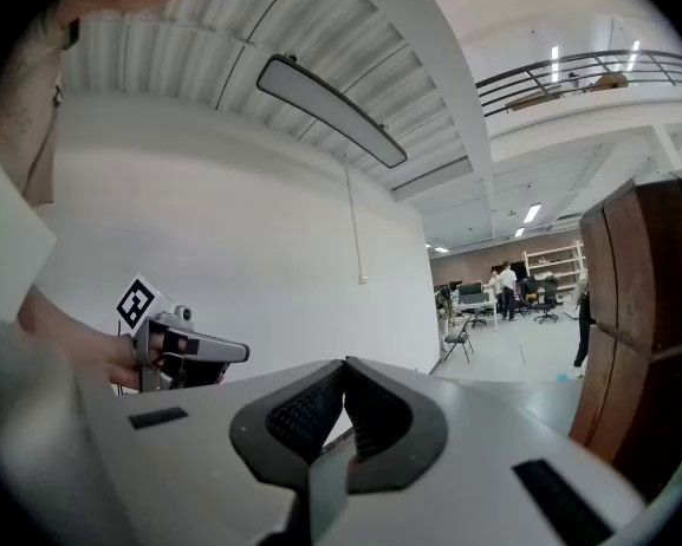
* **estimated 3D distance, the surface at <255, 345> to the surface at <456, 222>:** 477 cm
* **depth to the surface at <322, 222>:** 141 cm
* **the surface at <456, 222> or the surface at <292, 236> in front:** The surface at <292, 236>
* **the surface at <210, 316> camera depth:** 79 cm
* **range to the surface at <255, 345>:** 92 cm
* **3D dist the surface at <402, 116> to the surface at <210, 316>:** 198 cm
